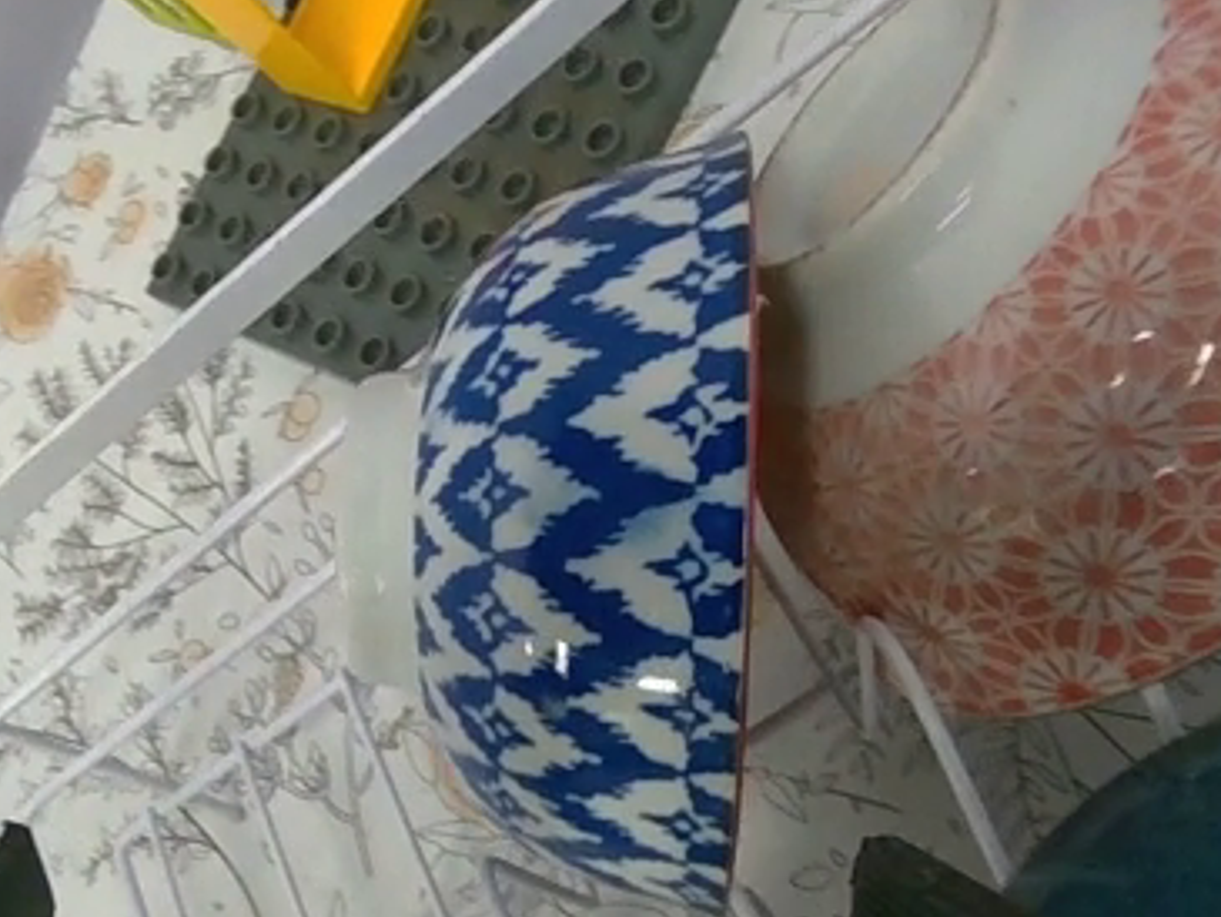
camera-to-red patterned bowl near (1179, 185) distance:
158 mm
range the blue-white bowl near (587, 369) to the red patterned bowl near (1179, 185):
68 mm
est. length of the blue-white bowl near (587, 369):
92 mm
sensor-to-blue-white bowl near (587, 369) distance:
173 mm
